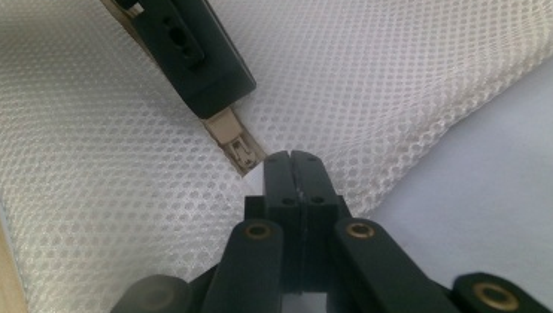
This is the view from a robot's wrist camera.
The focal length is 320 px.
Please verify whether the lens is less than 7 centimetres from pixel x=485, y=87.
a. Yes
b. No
b
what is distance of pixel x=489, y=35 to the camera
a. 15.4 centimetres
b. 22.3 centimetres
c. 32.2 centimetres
a
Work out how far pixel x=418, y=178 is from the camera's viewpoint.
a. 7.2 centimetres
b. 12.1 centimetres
b
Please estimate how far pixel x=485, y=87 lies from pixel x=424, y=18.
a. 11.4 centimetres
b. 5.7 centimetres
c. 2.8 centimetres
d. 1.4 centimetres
b
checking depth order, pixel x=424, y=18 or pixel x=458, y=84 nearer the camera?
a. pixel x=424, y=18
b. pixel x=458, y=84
b
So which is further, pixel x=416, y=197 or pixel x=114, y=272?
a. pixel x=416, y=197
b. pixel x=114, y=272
a
